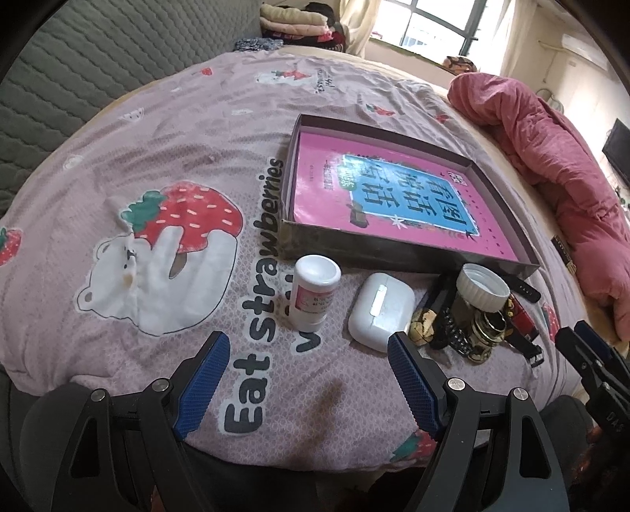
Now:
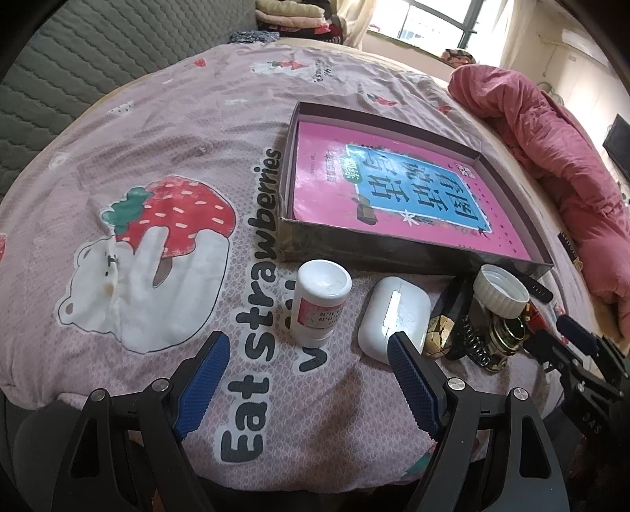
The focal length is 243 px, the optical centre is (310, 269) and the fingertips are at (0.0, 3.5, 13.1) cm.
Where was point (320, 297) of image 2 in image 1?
[314, 284]
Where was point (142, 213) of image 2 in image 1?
[158, 214]
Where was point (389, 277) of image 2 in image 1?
[377, 273]
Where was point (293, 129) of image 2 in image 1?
[295, 140]
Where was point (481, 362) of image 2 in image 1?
[462, 350]
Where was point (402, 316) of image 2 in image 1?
[387, 306]
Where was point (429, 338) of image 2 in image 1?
[413, 327]
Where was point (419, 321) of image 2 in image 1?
[403, 311]
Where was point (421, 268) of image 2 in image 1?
[408, 265]
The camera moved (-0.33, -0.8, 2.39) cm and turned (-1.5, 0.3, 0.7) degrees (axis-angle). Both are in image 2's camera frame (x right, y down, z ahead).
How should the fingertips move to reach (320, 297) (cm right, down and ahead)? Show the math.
In image 1: (314, 284)
Lens distortion: small
Without the rotation = (314, 284) rotated by (1.5, -0.3, -0.7) degrees = (313, 278)
Disparity in y = 278 - 297 = -19 px
Pixels from centre = 278 - 269 = 9 px
Depth = (focal length * move down - pixels from centre * move ahead) / disparity = (243 * (-0.8) - 9 * 2.39) / (-19) = (-194.4 - 21.51) / (-19) = -215.91 / (-19) = 11.4 cm
Right of the camera = (x - centre x) * depth / focal length = (320 - 310) * 11.4 / 243 = 0.5 cm
Down from the camera = (y - centre y) * depth / focal length = (297 - 269) * 11.4 / 243 = 1.3 cm
Offset = (right, down, depth) - fingertips = (0.5, 1.3, 11.4) - (0.0, 3.5, 13.1) = (0.5, -2.2, -1.7) cm
Between the fingers? no
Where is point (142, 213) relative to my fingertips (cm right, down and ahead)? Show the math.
In image 1: (158, 214)
Lens distortion: too large to triangulate
Estimated depth ≈ 15.5 cm
Right of the camera ≈ -13.3 cm
Down from the camera ≈ -4.5 cm
Offset = (right, down, depth) - fingertips = (-13.3, -4.5, 15.5) - (0.0, 3.5, 13.1) = (-13.3, -8.0, 2.4) cm
Between the fingers? no
